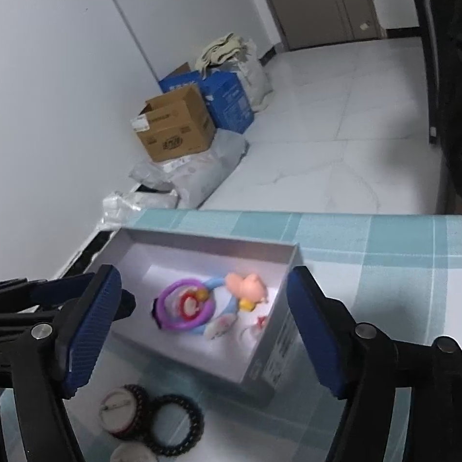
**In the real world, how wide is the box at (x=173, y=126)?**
28.9 centimeters

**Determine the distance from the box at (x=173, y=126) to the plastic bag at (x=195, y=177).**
21.3 centimeters

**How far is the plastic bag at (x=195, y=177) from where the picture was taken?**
107.2 centimeters

